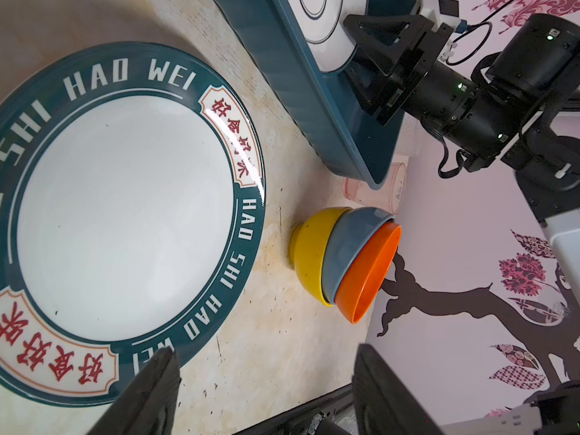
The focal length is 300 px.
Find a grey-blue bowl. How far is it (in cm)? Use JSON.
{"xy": [355, 226], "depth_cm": 31.1}
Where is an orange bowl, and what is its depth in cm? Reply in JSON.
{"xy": [364, 275], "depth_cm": 28.9}
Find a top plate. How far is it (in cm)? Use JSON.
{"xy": [106, 215], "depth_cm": 17.9}
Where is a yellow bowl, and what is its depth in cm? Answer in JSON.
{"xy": [310, 234], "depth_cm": 33.8}
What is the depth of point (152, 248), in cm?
20.8
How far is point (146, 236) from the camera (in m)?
0.203
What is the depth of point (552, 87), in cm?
28.2
